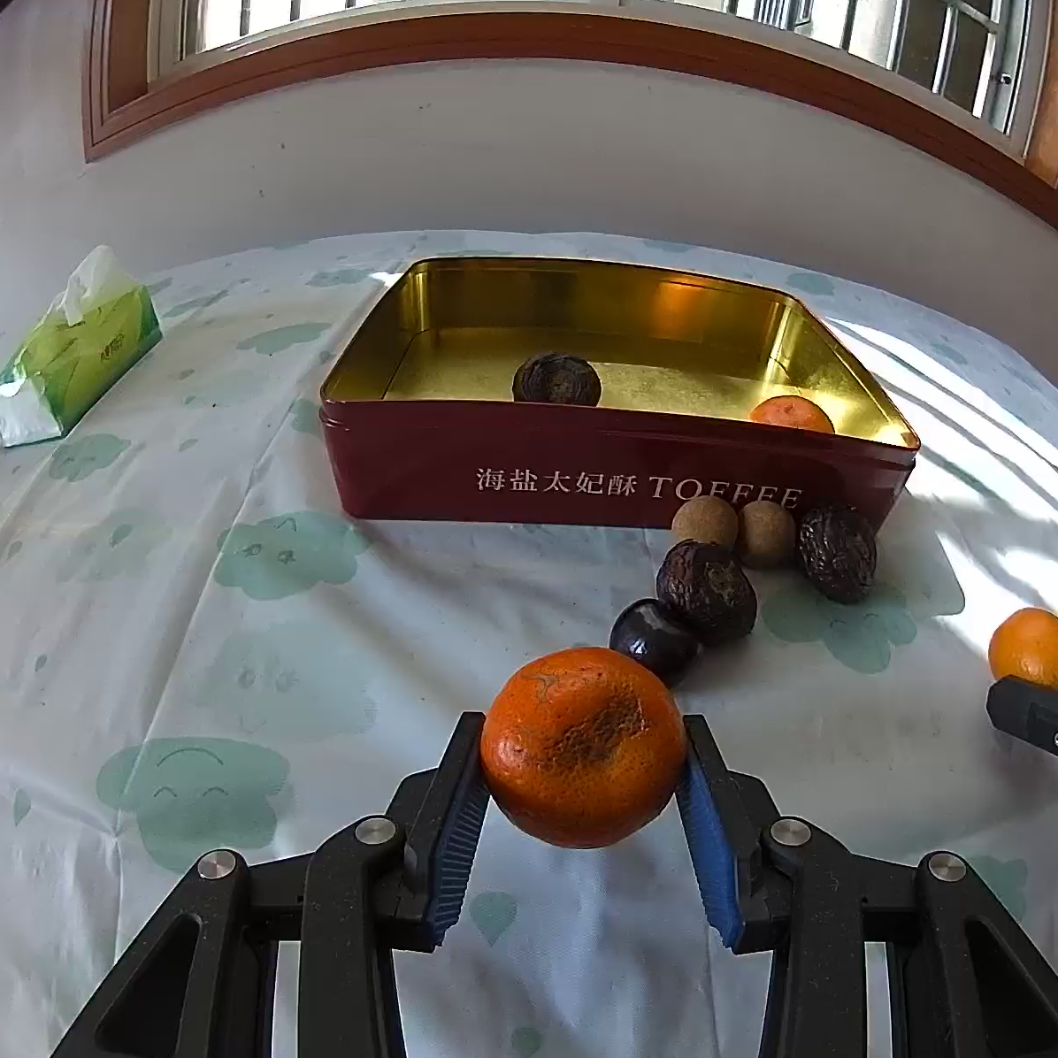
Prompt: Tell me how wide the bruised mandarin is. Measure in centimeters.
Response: 3.9 centimeters

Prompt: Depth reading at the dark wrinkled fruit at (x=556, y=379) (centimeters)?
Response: 22.6 centimeters

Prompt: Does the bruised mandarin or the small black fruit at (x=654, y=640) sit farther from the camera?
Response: The small black fruit

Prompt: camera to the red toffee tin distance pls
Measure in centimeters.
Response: 18.8 centimeters

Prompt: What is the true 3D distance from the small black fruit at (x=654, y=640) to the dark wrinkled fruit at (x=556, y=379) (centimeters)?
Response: 13.4 centimeters

